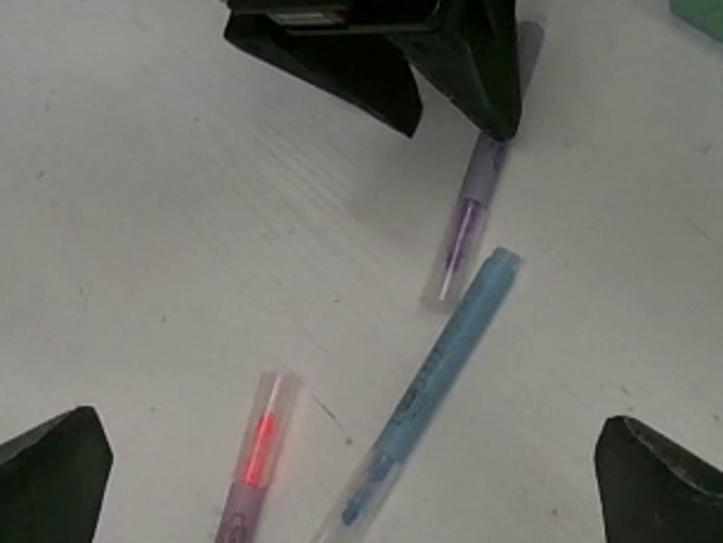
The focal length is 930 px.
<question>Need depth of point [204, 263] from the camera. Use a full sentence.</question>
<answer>Point [204, 263] has a depth from the camera of 14.1 inches.</answer>
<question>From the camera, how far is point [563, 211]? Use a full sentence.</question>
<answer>The depth of point [563, 211] is 12.8 inches.</answer>
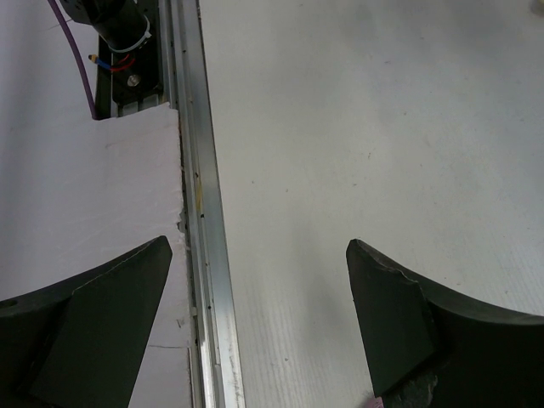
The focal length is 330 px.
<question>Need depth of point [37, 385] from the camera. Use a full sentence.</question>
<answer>Point [37, 385] has a depth from the camera of 2.7 inches.</answer>
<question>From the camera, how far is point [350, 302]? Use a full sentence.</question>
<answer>The depth of point [350, 302] is 11.1 inches.</answer>
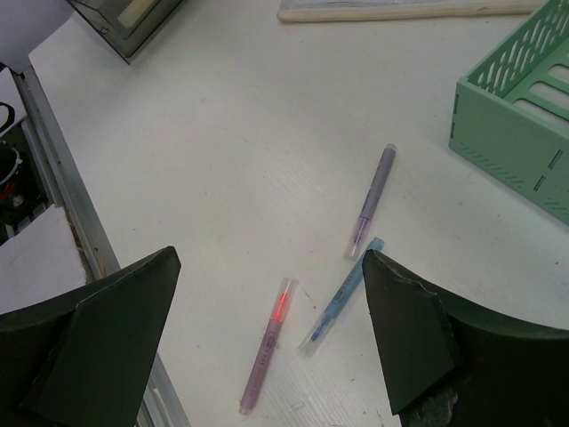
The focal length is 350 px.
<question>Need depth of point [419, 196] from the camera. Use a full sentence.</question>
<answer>Point [419, 196] has a depth from the camera of 12.6 inches.</answer>
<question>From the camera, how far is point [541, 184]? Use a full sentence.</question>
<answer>The depth of point [541, 184] is 10.2 inches.</answer>
